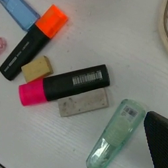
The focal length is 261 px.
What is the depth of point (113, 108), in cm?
27.8
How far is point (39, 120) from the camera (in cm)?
30.6
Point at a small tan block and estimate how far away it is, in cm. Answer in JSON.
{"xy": [36, 68], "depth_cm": 30.4}
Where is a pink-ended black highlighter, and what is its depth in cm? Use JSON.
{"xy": [65, 84], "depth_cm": 28.6}
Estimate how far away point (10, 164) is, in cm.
31.1
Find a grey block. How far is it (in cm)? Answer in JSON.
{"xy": [83, 102], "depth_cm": 28.2}
